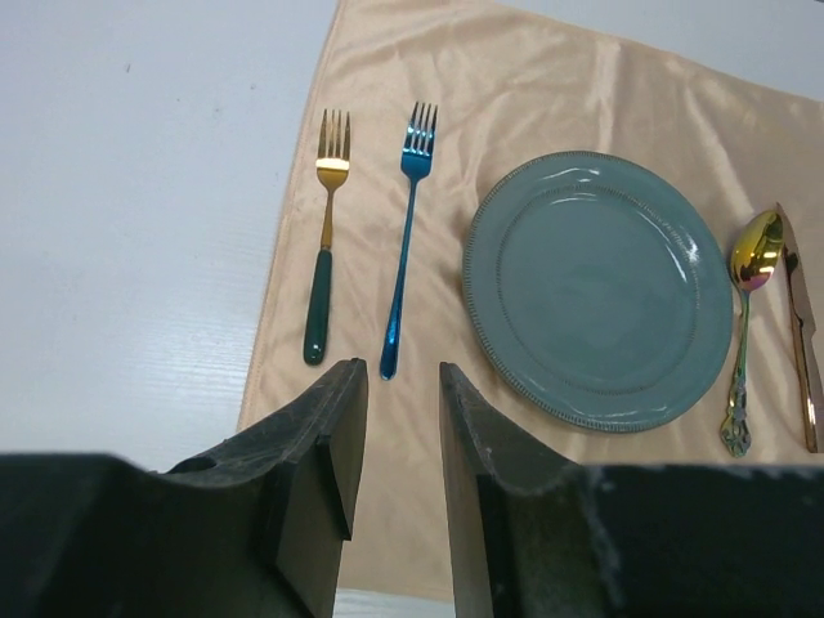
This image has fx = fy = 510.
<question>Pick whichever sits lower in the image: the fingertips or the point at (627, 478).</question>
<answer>The point at (627, 478)</answer>
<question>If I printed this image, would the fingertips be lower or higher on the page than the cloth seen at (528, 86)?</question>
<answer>Lower</answer>
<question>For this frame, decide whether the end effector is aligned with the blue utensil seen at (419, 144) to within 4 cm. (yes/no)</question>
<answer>No</answer>
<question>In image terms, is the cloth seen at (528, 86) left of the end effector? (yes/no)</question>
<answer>No</answer>
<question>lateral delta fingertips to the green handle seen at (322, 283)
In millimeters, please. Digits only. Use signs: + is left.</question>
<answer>63</answer>
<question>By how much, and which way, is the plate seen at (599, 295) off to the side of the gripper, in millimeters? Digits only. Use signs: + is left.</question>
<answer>-142</answer>
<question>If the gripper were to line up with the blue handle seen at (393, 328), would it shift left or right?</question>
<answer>left</answer>
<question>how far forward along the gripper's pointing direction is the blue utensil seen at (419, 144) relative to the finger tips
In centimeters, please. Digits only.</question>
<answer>27</answer>
